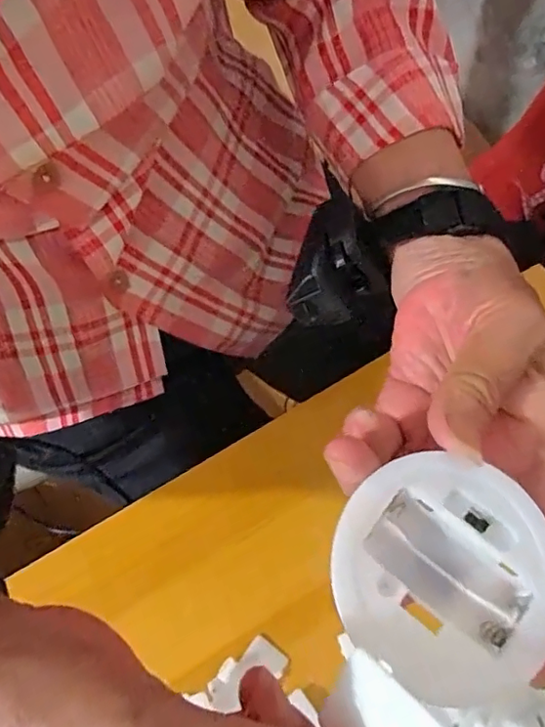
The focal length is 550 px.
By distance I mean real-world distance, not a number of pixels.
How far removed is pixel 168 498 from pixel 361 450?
222mm

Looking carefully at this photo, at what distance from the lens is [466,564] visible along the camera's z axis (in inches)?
6.81

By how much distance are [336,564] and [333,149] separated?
0.223 meters

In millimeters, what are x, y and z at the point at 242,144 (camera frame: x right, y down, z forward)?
(-19, -141, 348)

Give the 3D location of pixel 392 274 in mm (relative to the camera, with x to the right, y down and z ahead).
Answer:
(59, -44, 263)

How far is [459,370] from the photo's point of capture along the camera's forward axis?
18.1 cm

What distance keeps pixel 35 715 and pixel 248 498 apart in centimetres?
24.4

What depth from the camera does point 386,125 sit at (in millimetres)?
268

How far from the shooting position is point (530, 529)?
0.534ft

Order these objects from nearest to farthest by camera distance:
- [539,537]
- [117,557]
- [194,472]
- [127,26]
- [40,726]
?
1. [40,726]
2. [539,537]
3. [127,26]
4. [117,557]
5. [194,472]

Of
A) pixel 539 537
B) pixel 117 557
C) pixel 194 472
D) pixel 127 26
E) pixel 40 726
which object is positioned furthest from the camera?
pixel 194 472

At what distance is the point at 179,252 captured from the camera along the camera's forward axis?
1.084 ft

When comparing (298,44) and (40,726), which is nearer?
(40,726)

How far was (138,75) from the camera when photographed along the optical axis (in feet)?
0.653

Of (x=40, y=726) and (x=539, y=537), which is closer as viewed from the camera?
(x=40, y=726)

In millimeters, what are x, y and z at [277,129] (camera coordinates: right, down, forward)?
(4, -161, 373)

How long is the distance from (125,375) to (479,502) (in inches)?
10.08

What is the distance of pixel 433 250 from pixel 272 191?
0.161m

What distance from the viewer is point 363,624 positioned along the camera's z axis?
15.3cm

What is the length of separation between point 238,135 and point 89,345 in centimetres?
16.0

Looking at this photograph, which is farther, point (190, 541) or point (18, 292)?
point (190, 541)

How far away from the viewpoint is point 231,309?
1.248ft

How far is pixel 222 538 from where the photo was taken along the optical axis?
0.350m
